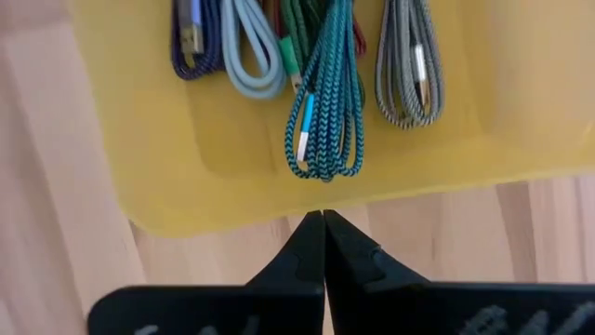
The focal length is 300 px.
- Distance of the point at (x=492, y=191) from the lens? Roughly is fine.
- 17 centimetres
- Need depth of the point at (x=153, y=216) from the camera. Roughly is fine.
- 17 centimetres
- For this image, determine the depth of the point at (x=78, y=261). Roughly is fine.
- 18 centimetres
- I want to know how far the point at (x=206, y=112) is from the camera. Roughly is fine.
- 16 centimetres
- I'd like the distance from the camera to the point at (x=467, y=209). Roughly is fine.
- 17 centimetres
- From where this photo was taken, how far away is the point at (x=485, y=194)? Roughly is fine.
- 17 centimetres
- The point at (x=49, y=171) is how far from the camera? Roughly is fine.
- 17 centimetres
